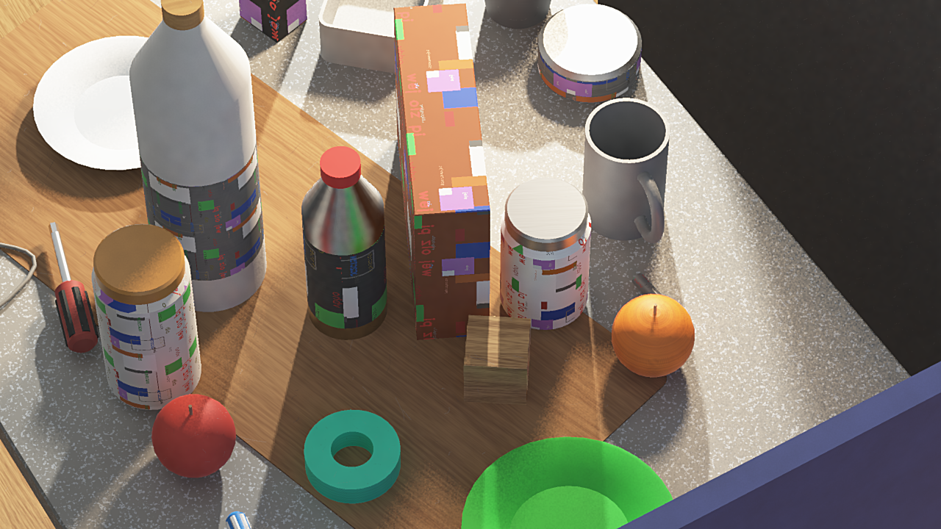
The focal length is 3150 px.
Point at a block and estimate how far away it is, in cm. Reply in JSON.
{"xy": [497, 359], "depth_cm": 236.6}
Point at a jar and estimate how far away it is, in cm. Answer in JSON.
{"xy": [146, 316], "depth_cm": 229.5}
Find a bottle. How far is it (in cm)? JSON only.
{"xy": [201, 152], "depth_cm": 229.9}
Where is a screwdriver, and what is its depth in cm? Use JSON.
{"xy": [73, 303], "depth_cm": 242.7}
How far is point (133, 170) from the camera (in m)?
2.539
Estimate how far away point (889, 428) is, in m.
2.027
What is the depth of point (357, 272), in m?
2.370
